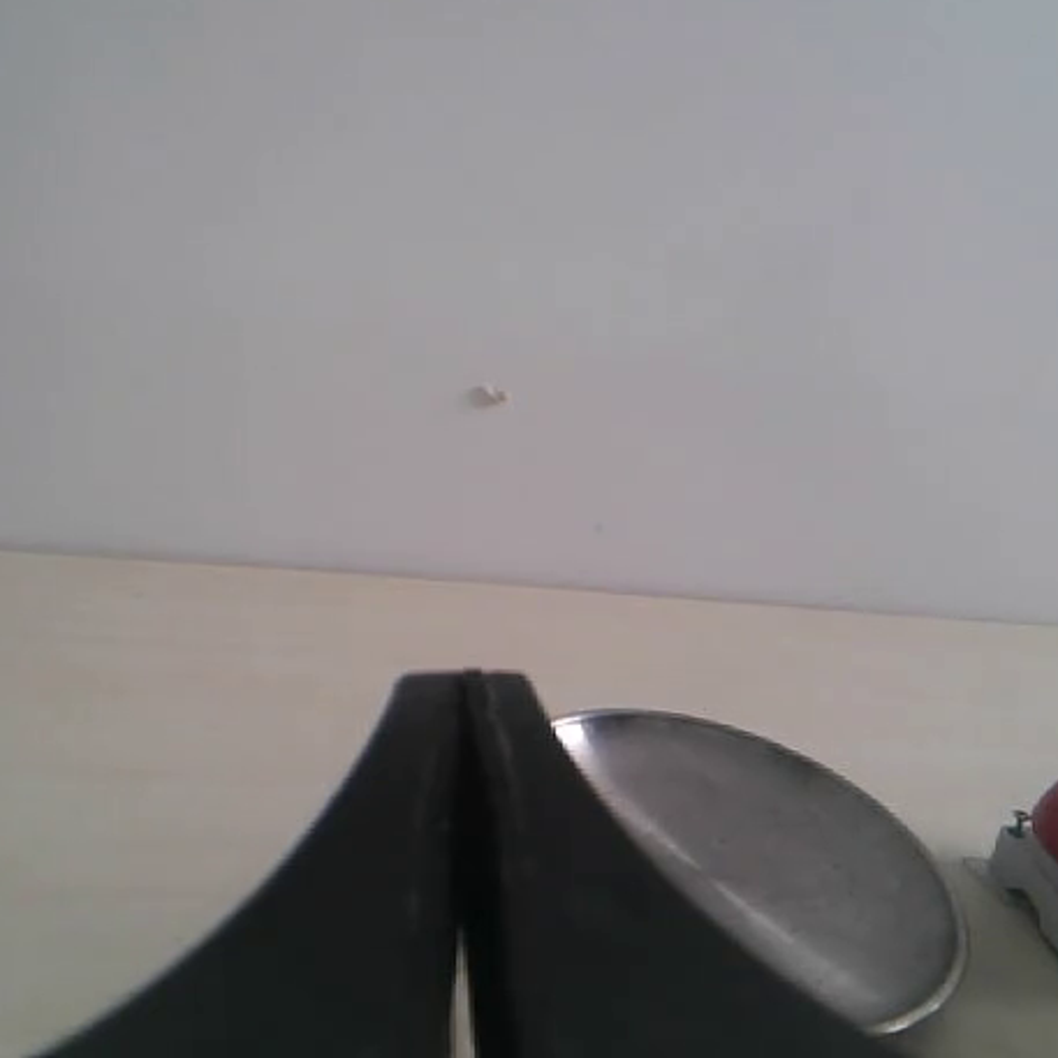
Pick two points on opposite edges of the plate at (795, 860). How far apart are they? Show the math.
Actual size ~ 18.5 cm
Edge pixels: (608, 711), (953, 987)
Size in the image = sqrt((953 - 608)**2 + (987 - 711)**2) = 442 px
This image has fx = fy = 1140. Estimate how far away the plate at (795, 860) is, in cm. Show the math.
Distance from the camera = focal length * actual size / size in the image = 1140 * 18.5 / 442 = 47.7 cm
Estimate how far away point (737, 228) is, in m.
0.666
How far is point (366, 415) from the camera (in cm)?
67.8
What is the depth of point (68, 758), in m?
0.498
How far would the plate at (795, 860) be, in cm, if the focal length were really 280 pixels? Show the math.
Distance from the camera = focal length * actual size / size in the image = 280 * 18.5 / 442 = 11.7 cm
